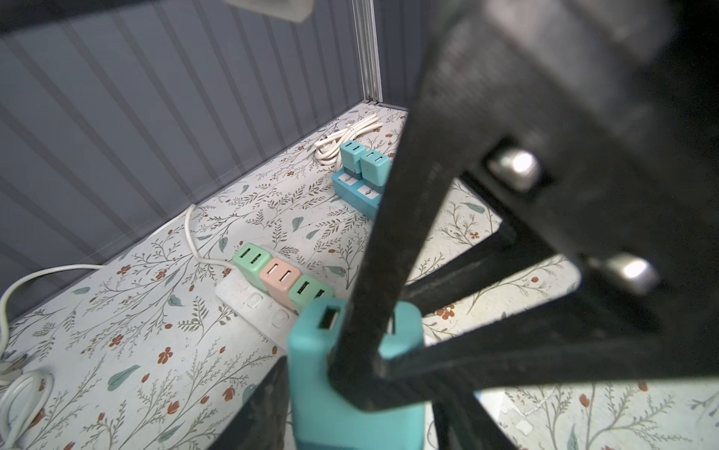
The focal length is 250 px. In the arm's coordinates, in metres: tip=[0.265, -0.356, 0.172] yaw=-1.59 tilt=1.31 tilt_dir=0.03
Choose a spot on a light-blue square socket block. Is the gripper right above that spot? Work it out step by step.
Light-blue square socket block: pixel (353, 149)
Spot straight below the gripper: (358, 371)
Gap right in the image ≈ -0.017 m
Gap up in the image ≈ 0.313 m
Image right, in the arm's axes = (cos(yaw), sin(yaw)) = (cos(-1.59), sin(-1.59)) = (-0.019, -1.000)
Image up, in the arm's axes = (-sin(yaw), cos(yaw)) = (1.000, -0.019)
Move = gap right · image right + gap up · image up = -0.017 · (-0.019, -1.000) + 0.313 · (1.000, -0.019) = (0.313, 0.011) m
Target = tip + move = (0.265, -0.356) + (0.313, 0.011) = (0.578, -0.345) m
Length of the move = √(0.313² + 0.011²) = 0.313 m
Lined up (within 0.02 m)? 0.313 ≥ 0.02, so no
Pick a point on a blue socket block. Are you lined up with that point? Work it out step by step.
Blue socket block: pixel (375, 163)
Spot straight below the gripper: (358, 371)
Gap right in the image ≈ 0.013 m
Gap up in the image ≈ 0.266 m
Image right, in the arm's axes = (cos(yaw), sin(yaw)) = (cos(-1.59), sin(-1.59)) = (-0.019, -1.000)
Image up, in the arm's axes = (-sin(yaw), cos(yaw)) = (1.000, -0.019)
Move = gap right · image right + gap up · image up = 0.013 · (-0.019, -1.000) + 0.266 · (1.000, -0.019) = (0.266, -0.018) m
Target = tip + move = (0.265, -0.356) + (0.266, -0.018) = (0.531, -0.374) m
Length of the move = √(0.266² + (-0.018)²) = 0.267 m
Lined up (within 0.02 m)? 0.267 ≥ 0.02, so no
